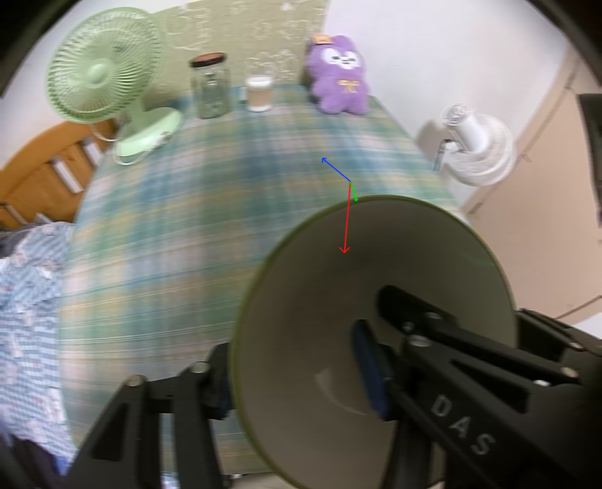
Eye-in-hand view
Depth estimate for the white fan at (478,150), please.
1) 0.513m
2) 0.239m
1
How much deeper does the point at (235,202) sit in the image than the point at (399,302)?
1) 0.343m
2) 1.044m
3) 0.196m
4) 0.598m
3
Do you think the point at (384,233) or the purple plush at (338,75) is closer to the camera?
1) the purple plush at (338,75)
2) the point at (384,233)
2
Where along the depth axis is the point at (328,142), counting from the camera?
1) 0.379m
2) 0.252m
1
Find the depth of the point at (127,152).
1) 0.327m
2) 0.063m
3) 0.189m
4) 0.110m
1
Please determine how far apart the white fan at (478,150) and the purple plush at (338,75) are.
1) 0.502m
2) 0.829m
1
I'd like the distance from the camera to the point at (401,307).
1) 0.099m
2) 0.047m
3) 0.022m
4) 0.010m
1
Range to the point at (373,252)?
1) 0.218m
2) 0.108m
2
